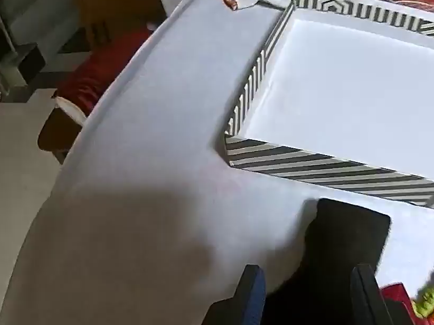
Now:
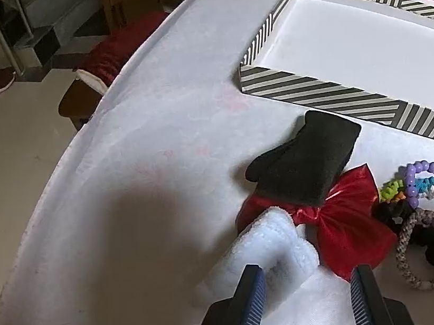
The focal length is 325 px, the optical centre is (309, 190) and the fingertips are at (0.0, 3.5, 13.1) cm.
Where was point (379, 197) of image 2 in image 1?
[414, 312]
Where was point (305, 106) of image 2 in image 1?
[316, 187]
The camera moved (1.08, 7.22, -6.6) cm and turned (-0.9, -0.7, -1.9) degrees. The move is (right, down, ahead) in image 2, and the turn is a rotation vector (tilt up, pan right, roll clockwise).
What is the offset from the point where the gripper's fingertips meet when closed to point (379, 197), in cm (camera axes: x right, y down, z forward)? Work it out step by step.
Same point in image 1: (414, 312)
Lens distortion: too large to triangulate
Depth ≈ 23.0 cm
Right of the camera = (x − centre x) × depth ÷ focal length = (379 − 309) × 23.0 ÷ 325 = 5.0 cm
Down from the camera = (y − centre y) × depth ÷ focal length = (197 − 190) × 23.0 ÷ 325 = 0.5 cm
Offset = (right, down, depth) − fingertips = (5.0, 0.5, 23.0) − (0.0, 3.5, 13.1) = (5.0, -3.0, 9.9) cm
Between the fingers? no
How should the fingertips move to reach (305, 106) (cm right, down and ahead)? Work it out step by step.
Same point in image 1: (316, 187)
Lens distortion: small
With the camera's turn undone = (316, 187) rotated by (0.9, 0.7, 1.9) degrees = (320, 182)
Disparity in y = 182 − 106 = 76 px
Pixels from centre = 182 − 190 = -8 px
Depth = (focal length × move down − pixels from centre × move ahead) ÷ disparity = (325 × 7.22 − (-8) × (-6.6)) ÷ 76 = (2346.5 − 52.8) ÷ 76 = 2293.7 ÷ 76 = 30.2 cm
Right of the camera ≈ -0.4 cm
Down from the camera ≈ -8.0 cm
Offset = (right, down, depth) − fingertips = (-0.4, -8.0, 30.2) − (0.0, 3.5, 13.1) = (-0.4, -11.5, 17.1) cm
Between the fingers? no
